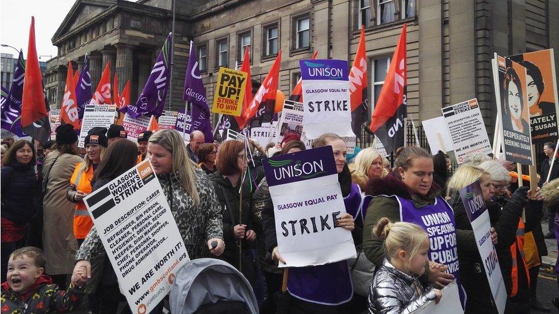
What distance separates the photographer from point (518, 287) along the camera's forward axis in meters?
4.88

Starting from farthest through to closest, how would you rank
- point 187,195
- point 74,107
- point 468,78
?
point 468,78 → point 74,107 → point 187,195

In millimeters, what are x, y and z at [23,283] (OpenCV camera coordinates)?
(-1790, 884, 3363)

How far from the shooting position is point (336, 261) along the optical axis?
3.42 m

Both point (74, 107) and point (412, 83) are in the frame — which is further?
point (412, 83)

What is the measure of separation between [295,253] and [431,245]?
935mm

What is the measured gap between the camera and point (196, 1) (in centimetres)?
3678

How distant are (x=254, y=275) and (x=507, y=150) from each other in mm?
2647

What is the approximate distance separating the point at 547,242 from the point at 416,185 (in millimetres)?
8920

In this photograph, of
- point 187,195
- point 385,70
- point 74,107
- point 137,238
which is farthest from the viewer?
point 385,70

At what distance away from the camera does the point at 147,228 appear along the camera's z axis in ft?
10.0

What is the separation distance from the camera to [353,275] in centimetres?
387

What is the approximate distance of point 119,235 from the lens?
9.48 feet

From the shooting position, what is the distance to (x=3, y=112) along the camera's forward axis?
1102cm

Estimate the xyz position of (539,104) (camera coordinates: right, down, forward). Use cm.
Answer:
(291, -58, 540)

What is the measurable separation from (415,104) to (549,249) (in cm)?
998

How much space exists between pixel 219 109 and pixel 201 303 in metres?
6.37

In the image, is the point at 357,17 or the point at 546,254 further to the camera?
the point at 357,17

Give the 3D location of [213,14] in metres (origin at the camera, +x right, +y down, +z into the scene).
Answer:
(-4.46, -9.75, 32.78)

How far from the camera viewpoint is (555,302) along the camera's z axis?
5.14m

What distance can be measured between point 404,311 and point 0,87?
1255 cm

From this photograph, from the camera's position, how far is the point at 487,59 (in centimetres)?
1752

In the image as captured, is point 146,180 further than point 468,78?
No
